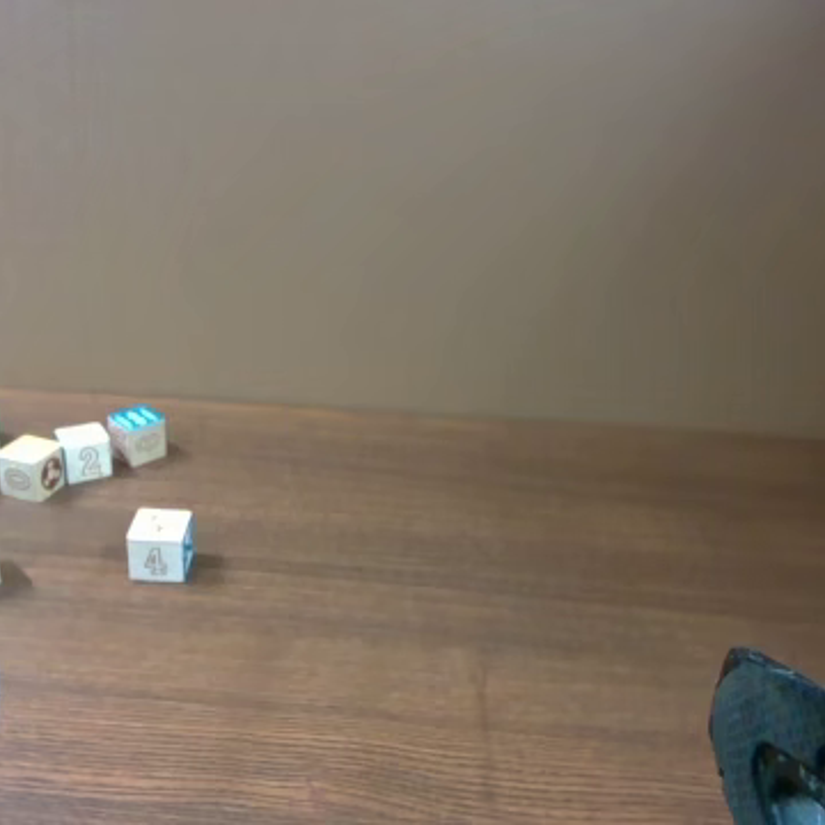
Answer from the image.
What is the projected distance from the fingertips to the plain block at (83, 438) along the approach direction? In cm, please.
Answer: 37.1
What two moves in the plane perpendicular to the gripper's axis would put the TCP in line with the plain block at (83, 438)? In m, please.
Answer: left: 0.184, then down: 0.153
